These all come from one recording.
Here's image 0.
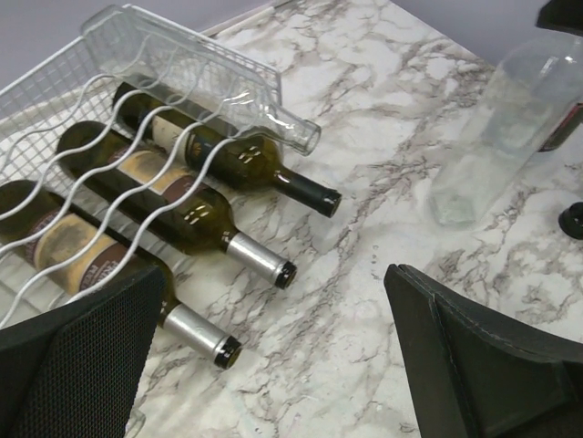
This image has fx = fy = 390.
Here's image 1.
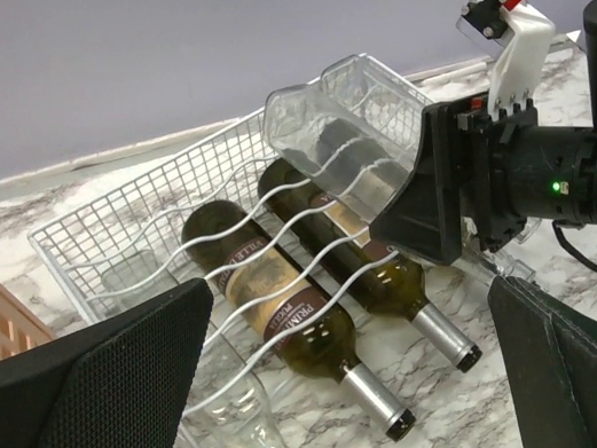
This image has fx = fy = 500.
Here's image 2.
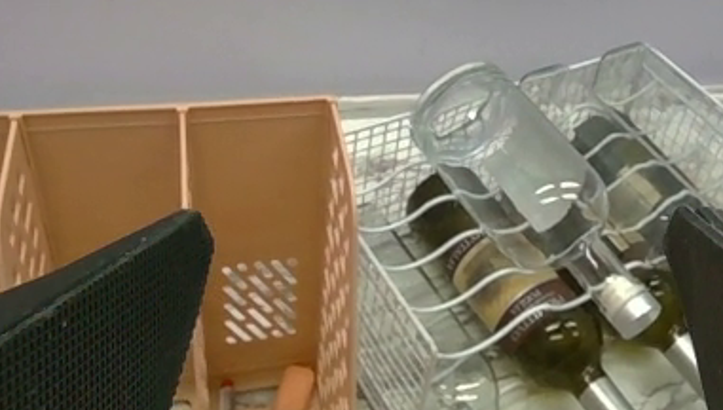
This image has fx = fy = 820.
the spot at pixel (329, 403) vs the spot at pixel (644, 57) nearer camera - The spot at pixel (329, 403).
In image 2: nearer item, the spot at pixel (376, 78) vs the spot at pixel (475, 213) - The spot at pixel (475, 213).
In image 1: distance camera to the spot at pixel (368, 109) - 553 mm.
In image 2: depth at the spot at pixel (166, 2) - 794 mm.
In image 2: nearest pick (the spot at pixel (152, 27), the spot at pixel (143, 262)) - The spot at pixel (143, 262).
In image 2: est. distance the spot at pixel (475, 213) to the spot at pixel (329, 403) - 177 mm.
